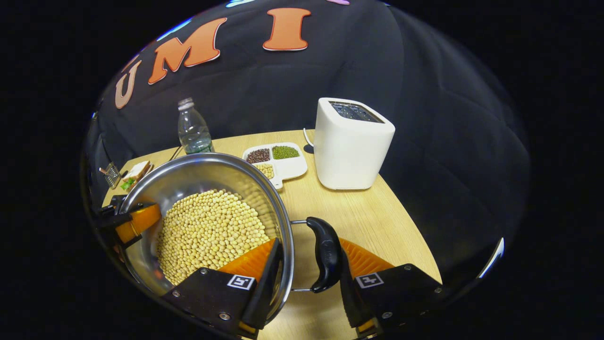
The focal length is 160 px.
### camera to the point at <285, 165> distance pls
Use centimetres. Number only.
34.2

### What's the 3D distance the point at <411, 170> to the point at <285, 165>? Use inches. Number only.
22.3

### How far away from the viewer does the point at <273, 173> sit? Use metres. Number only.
0.316

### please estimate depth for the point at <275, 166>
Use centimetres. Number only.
33.6

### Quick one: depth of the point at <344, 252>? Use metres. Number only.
0.103

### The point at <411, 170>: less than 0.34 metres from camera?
no

